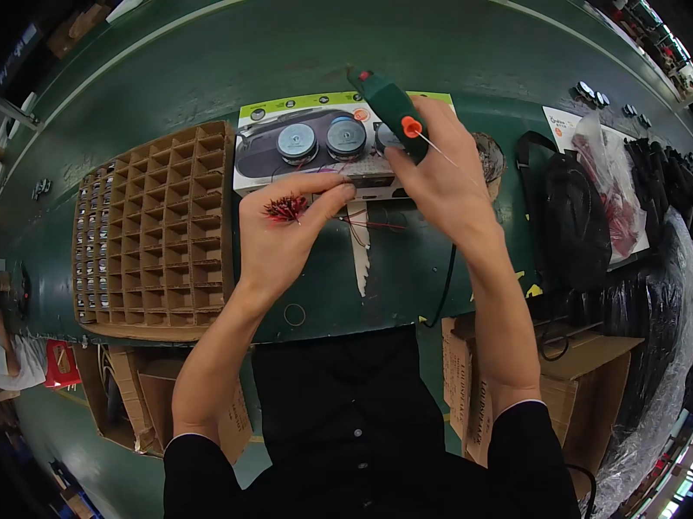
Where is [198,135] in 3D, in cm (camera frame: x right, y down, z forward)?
(-24.5, -20.2, 35.2)

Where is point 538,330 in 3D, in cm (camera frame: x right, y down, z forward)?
(59.2, 22.3, 64.3)

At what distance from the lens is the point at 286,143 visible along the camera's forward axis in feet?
0.876

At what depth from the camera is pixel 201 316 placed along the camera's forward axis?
340 millimetres

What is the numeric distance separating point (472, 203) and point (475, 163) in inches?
1.43

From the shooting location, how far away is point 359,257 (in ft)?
1.272

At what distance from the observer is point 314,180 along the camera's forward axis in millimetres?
216

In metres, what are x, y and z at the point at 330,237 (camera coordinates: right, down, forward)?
(-0.023, -0.032, 0.392)

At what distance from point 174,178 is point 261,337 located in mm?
300

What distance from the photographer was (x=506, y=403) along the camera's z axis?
10.42 inches

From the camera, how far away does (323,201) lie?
0.225m

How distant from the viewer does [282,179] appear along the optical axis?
0.711ft

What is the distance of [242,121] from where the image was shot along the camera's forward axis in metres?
0.295

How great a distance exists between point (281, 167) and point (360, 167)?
0.295ft

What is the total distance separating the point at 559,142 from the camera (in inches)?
15.77

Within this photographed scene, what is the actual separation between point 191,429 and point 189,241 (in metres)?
0.266
